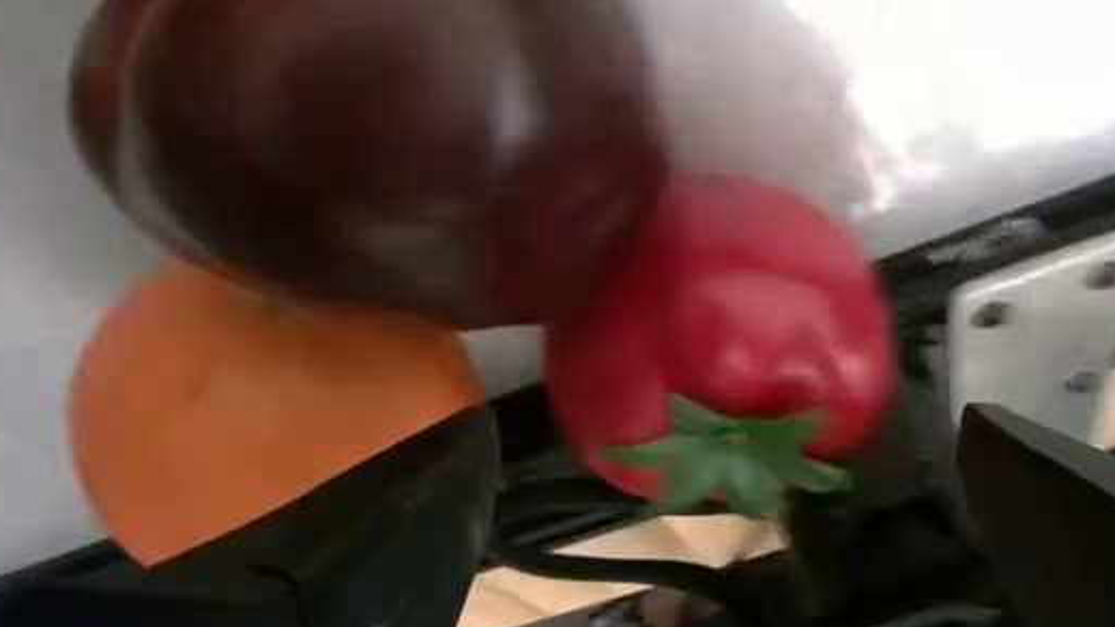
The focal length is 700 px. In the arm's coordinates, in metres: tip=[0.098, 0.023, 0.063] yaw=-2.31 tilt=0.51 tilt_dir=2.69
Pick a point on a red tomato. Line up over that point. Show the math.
Red tomato: pixel (720, 359)
Going straight down, the gripper lands at: (661, 161)
Gap right in the image ≈ 0.000 m
Gap up in the image ≈ 0.004 m
Image right, in the arm's axes = (cos(yaw), sin(yaw)) = (cos(-2.31), sin(-2.31)) = (-0.674, -0.739)
Image up, in the arm's axes = (-sin(yaw), cos(yaw)) = (0.739, -0.674)
Move = gap right * image right + gap up * image up = 0.000 * (-0.674, -0.739) + 0.004 * (0.739, -0.674) = (0.003, -0.003) m
Target = tip + move = (0.098, 0.023) + (0.003, -0.003) = (0.101, 0.020) m
Length of the move = sqrt(0.003^2 + (-0.003)^2) = 0.004 m
Already lined up (within 0.02 m)? 0.004 < 0.02, so yes
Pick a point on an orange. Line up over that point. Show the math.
Orange: pixel (250, 434)
Going straight down, the gripper lands at: (661, 161)
Gap right in the image ≈ -0.075 m
Gap up in the image ≈ -0.001 m
Image right, in the arm's axes = (cos(yaw), sin(yaw)) = (cos(-2.31), sin(-2.31)) = (-0.674, -0.739)
Image up, in the arm's axes = (-sin(yaw), cos(yaw)) = (0.739, -0.674)
Move = gap right * image right + gap up * image up = -0.075 * (-0.674, -0.739) + (-0.001) * (0.739, -0.674) = (0.050, 0.056) m
Target = tip + move = (0.098, 0.023) + (0.050, 0.056) = (0.148, 0.079) m
Length of the move = sqrt(0.050^2 + 0.056^2) = 0.075 m
Already lined up (within 0.02 m)? 0.075 >= 0.02, so no
